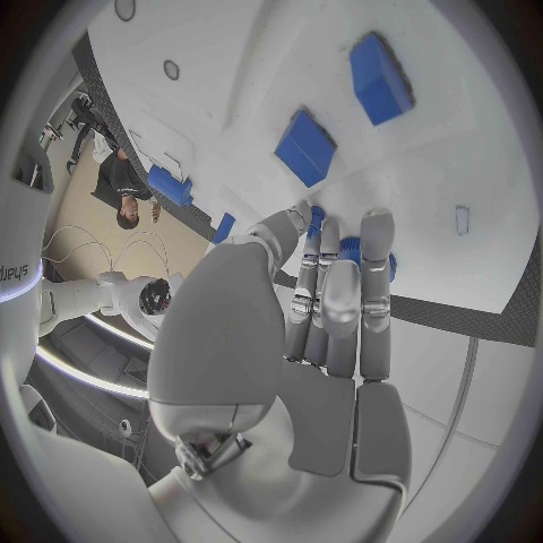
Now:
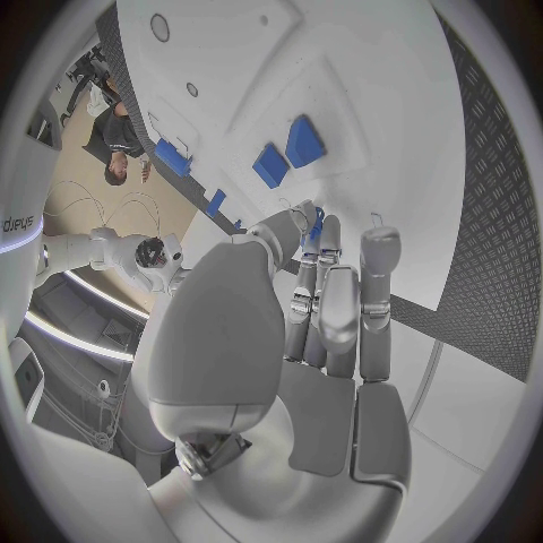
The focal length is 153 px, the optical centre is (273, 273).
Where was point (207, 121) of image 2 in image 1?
[198, 115]
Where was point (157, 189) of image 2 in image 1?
[167, 228]
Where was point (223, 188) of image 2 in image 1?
[231, 210]
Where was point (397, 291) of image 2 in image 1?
[458, 298]
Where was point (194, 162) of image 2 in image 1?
[194, 187]
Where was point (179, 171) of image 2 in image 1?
[178, 200]
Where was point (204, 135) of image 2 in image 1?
[198, 143]
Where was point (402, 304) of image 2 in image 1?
[456, 310]
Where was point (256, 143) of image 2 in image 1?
[274, 121]
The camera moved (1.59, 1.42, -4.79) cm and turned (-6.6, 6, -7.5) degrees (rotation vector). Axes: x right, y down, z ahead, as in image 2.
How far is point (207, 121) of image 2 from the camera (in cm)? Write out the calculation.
In image 1: (198, 115)
Lens distortion: too large to triangulate
Estimated depth: about 10.5 cm
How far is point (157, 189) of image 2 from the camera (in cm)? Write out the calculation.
In image 1: (167, 228)
Lens distortion: too large to triangulate
Estimated depth: about 126.3 cm
